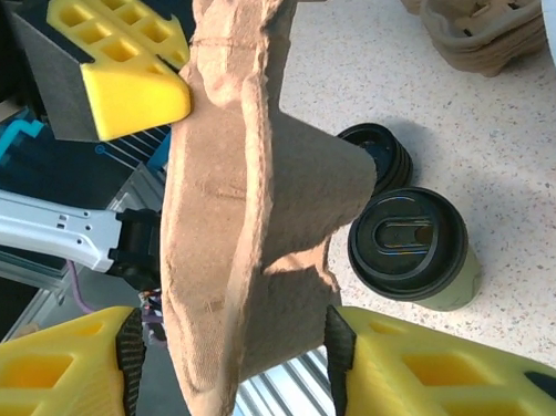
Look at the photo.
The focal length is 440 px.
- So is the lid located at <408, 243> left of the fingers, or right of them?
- Right.
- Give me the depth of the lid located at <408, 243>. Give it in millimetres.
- 317 millimeters.
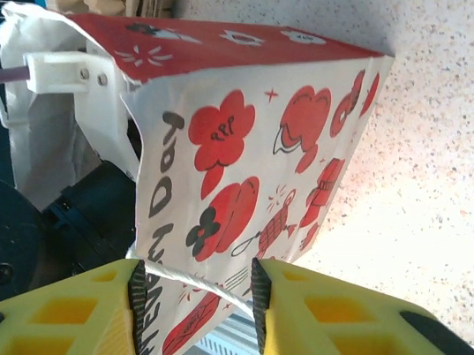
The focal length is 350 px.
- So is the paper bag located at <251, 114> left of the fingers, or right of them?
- Right.
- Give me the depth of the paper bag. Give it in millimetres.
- 157 millimeters.
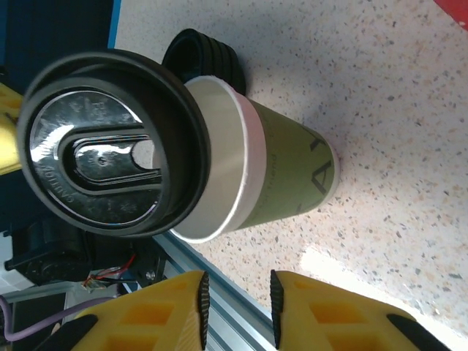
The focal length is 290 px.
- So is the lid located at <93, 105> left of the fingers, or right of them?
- Left.
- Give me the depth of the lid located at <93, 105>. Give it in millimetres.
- 105 millimeters.
